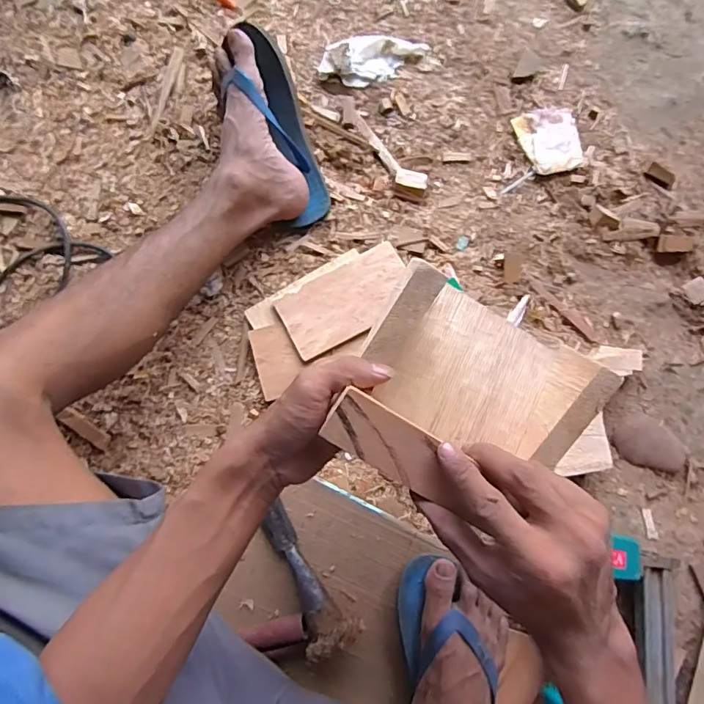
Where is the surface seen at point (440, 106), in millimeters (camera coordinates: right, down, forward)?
(125, -347, 701)

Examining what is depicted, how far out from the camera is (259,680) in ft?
1.451

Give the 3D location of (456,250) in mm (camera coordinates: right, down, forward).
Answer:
(137, -134, 653)

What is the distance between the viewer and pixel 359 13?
0.730m

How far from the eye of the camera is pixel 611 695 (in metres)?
0.289

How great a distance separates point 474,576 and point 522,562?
42 mm

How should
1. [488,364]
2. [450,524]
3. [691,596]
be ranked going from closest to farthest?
[450,524] < [488,364] < [691,596]

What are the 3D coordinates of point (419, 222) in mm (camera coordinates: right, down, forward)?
(89, -171, 658)

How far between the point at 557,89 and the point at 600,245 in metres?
0.239

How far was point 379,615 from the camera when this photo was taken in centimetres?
52.5

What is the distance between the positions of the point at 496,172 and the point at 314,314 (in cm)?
32.0

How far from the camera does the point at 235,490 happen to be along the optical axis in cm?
34.4

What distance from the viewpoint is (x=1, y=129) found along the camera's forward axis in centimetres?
69.4

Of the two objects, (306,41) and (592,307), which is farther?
(306,41)

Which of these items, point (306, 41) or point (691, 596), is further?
point (306, 41)

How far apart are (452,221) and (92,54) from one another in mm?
568

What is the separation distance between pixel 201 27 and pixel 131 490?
650mm

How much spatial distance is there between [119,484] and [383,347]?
30.4cm

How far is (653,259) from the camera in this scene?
0.669 meters

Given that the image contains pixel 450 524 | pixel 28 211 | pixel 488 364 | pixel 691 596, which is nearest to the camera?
pixel 450 524

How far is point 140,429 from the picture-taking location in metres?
0.614

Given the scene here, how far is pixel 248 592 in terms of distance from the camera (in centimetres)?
53.7

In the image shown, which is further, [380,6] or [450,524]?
[380,6]
